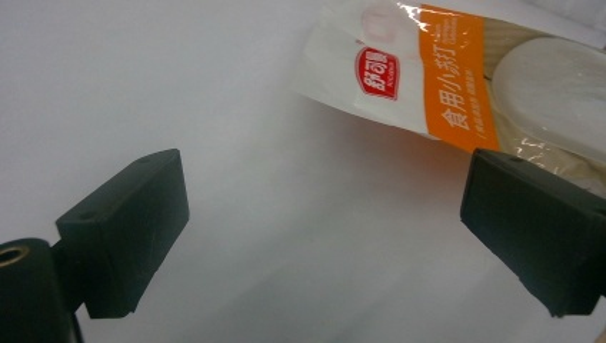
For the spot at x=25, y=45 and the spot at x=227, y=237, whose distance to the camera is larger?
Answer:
The spot at x=25, y=45, I'd say.
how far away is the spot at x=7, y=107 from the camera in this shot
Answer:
Maybe 190 mm.
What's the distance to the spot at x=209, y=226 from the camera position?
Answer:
I'd estimate 141 mm.
